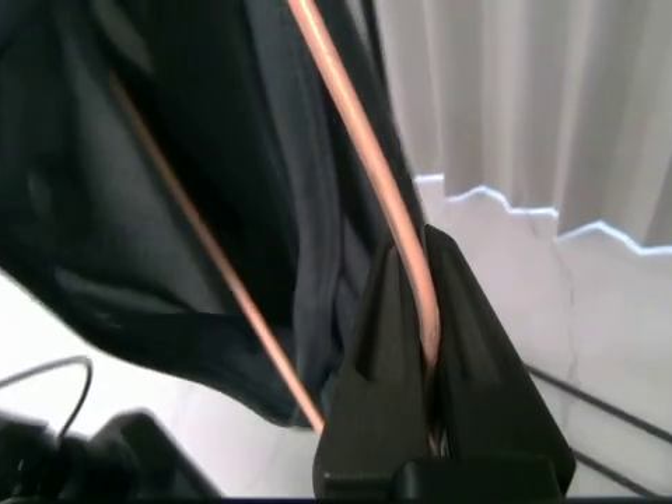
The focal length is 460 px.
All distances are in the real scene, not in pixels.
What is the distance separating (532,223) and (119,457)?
4.444 feet

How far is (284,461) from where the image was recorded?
3.822ft

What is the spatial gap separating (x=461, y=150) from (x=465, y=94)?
21.0 centimetres

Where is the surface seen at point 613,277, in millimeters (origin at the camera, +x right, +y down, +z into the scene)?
(819, 76, 1259)

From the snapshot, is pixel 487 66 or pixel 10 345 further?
pixel 10 345

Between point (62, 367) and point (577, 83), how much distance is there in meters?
1.765

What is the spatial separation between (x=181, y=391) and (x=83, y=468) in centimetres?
98.6

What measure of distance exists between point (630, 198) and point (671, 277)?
10.09 inches

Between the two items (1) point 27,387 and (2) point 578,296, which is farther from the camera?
(1) point 27,387

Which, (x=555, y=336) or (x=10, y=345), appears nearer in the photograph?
(x=555, y=336)

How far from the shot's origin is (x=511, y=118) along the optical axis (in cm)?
128.6

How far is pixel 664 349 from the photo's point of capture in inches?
42.94

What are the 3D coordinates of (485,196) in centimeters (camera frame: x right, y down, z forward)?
(54.2, -20.1, 159.9)

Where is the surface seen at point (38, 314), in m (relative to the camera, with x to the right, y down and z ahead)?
(-1.083, 0.228, 1.735)

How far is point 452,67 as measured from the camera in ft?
4.233

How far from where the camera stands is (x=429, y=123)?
1.533 meters

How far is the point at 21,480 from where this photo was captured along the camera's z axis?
37.8 cm

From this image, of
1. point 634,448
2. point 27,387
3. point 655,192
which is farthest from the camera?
point 27,387

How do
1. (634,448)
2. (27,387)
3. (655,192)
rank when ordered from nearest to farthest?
(634,448) → (655,192) → (27,387)

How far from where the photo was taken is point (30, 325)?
1.726 m

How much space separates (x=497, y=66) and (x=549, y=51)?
15.4 centimetres

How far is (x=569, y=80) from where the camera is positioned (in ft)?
3.617

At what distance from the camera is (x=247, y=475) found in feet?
3.817
